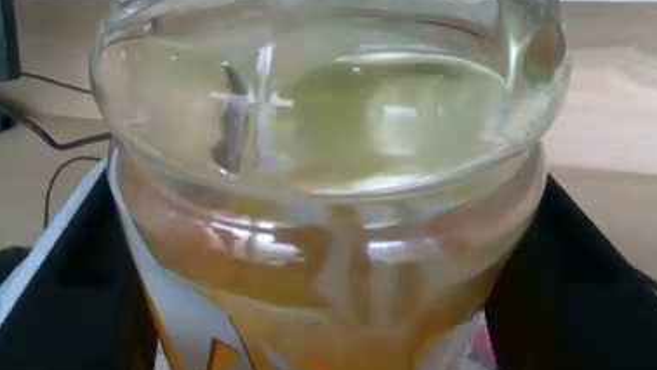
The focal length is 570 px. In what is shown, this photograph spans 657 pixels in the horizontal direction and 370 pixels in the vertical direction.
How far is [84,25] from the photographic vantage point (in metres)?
0.569

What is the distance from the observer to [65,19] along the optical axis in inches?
22.56

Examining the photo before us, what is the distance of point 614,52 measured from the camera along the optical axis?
0.460 meters

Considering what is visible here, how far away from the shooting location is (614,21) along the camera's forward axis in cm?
44.9

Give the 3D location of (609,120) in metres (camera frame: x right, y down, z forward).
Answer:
(0.228, -0.054, 0.486)

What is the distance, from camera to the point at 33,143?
579mm

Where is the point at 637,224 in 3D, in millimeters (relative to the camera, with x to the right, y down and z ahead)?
(219, 27, 433)

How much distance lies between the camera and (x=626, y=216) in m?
0.442

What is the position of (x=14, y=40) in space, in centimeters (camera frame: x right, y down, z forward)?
(-25.1, -11.5, 42.7)

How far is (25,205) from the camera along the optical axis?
1.536ft

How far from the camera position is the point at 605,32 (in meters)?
0.453

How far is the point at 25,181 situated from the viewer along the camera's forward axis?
508 millimetres
